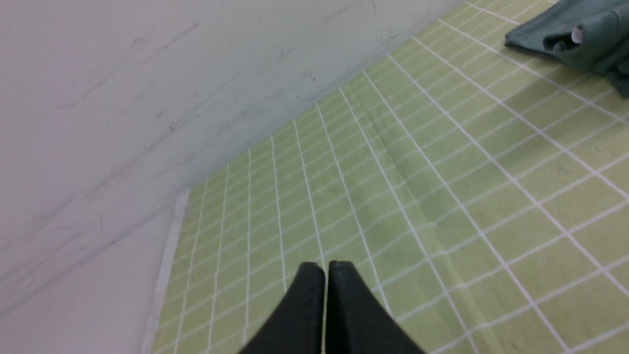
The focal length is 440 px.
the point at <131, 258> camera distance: 71.9cm
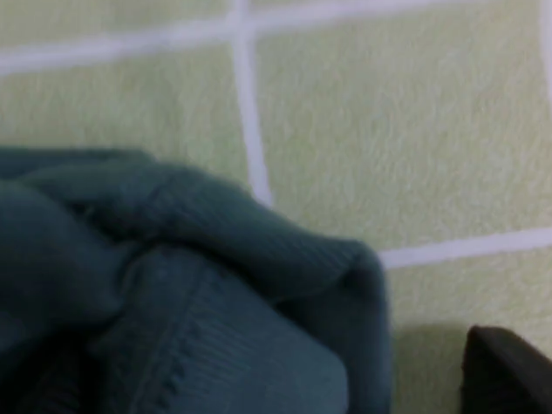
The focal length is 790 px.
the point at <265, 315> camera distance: 11.0cm
